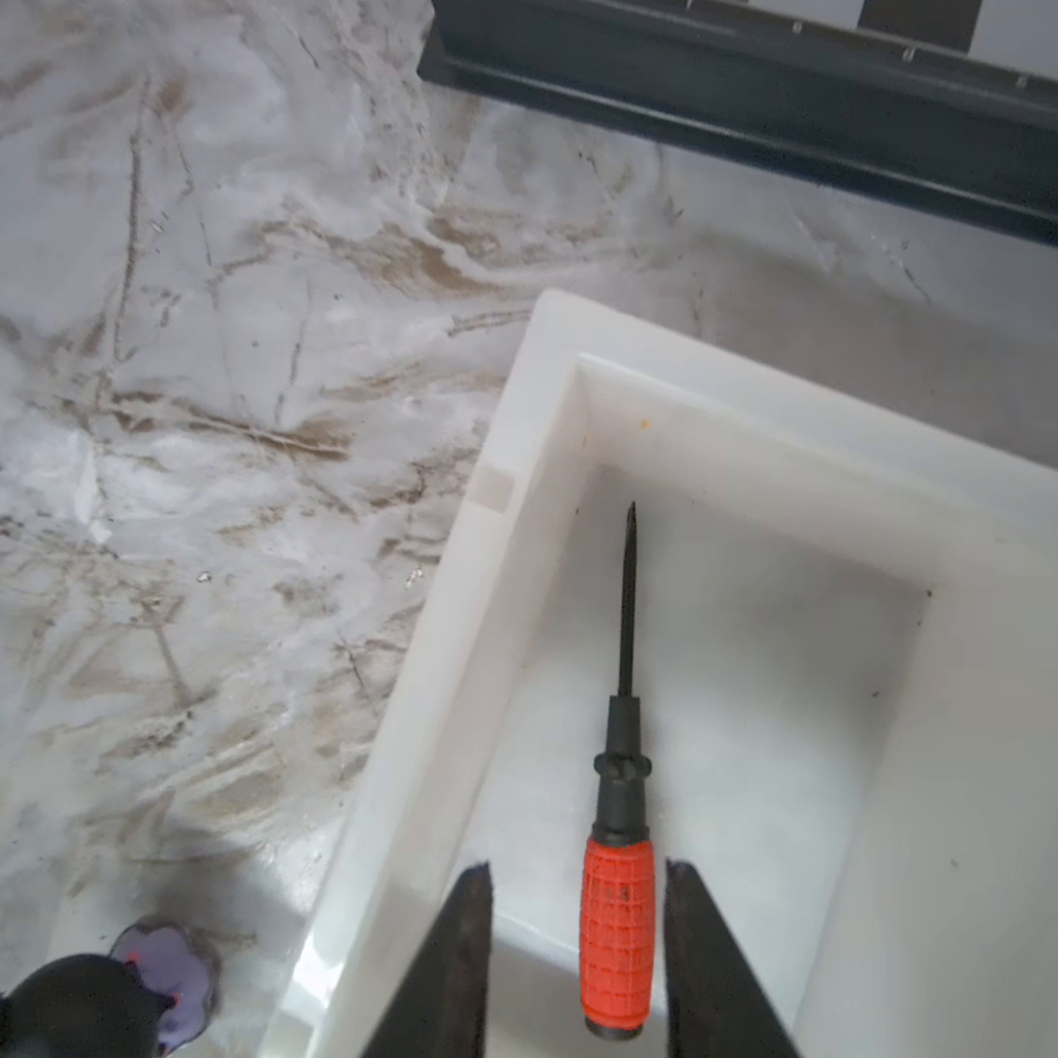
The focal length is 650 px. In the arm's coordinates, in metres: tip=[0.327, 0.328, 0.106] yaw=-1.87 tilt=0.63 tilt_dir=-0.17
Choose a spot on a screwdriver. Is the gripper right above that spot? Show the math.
Screwdriver: pixel (622, 860)
Going straight down, the gripper lands at: (610, 791)
Gap right in the picture ≈ 0.003 m
Gap up in the picture ≈ -0.015 m
Picture right, in the arm's axes = (cos(yaw), sin(yaw)) = (cos(-1.87), sin(-1.87)) = (-0.295, -0.956)
Picture up, in the arm's axes = (-sin(yaw), cos(yaw)) = (0.956, -0.295)
Move = gap right * picture right + gap up * picture up = 0.003 * (-0.295, -0.956) + (-0.015) * (0.956, -0.295) = (-0.015, 0.002) m
New position = tip + move = (0.327, 0.328) + (-0.015, 0.002) = (0.312, 0.330) m
Length of the move = sqrt((-0.015)^2 + 0.002^2) = 0.015 m
Lined up (within 0.02 m)? 0.015 < 0.02, so yes
